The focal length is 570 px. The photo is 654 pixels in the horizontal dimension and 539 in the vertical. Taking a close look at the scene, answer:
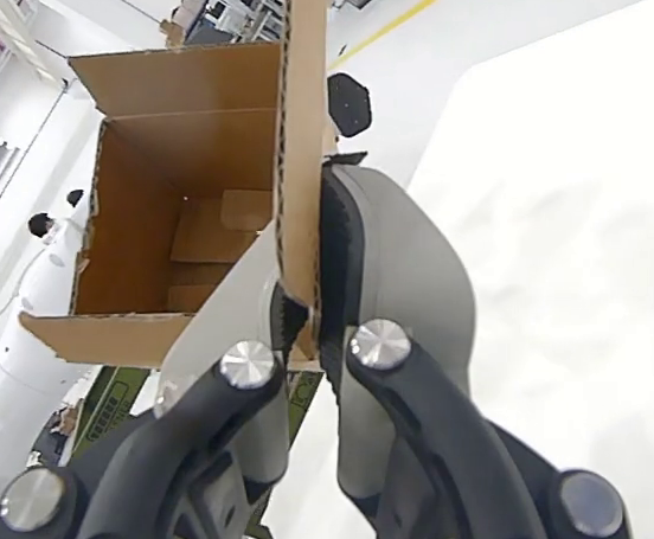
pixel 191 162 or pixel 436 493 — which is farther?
pixel 191 162

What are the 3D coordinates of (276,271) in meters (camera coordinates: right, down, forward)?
(-0.011, 0.001, 0.107)

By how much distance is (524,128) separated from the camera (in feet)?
1.74

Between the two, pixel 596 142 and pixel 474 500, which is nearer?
pixel 474 500

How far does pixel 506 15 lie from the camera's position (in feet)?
6.90

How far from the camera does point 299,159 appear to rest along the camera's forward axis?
0.359 ft

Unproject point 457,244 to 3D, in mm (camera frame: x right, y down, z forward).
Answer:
(121, -23, 552)

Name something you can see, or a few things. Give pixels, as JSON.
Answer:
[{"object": "carton", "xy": [168, 198]}]

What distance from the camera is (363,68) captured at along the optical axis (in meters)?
3.56

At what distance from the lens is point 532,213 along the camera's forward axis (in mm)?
471

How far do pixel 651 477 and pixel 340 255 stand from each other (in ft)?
0.90

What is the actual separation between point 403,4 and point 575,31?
332.4 centimetres

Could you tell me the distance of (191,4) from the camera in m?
5.30

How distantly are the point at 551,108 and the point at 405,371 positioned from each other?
1.591 ft

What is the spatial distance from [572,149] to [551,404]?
0.21m

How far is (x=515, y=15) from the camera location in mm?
2032

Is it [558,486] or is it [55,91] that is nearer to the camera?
[558,486]

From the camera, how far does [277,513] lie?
25.13 inches
